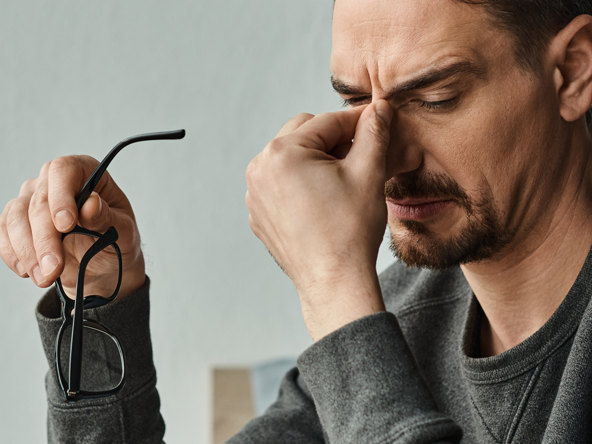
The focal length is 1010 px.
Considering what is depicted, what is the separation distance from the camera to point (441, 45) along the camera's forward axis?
97 cm

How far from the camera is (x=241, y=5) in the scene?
2149mm

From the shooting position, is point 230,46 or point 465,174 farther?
point 230,46

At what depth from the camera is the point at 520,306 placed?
111 centimetres

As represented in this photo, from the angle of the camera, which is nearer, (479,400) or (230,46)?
(479,400)

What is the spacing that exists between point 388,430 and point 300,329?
4.74 ft

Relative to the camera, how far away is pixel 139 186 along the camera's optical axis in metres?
2.14

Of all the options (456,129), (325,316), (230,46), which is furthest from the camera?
(230,46)

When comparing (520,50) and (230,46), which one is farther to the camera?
(230,46)

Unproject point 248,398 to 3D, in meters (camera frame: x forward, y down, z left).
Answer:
(2.04, 0.36, 0.10)

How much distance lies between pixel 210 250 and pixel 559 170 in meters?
1.20

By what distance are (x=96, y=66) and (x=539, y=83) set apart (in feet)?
4.23

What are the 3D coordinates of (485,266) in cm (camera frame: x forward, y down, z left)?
(110, 5, -20)

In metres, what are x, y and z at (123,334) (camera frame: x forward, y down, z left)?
(1.04, 0.12, 0.18)

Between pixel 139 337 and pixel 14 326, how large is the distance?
1.14 meters

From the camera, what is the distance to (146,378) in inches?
41.5

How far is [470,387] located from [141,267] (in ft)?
1.21

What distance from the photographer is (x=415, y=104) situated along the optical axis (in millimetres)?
985

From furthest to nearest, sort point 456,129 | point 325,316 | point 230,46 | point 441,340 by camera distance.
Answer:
point 230,46
point 441,340
point 456,129
point 325,316

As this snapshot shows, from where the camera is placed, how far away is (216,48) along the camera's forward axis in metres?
2.14

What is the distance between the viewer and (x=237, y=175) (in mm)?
2155

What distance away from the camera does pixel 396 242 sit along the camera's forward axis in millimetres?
1082

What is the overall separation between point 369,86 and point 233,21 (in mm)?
1193
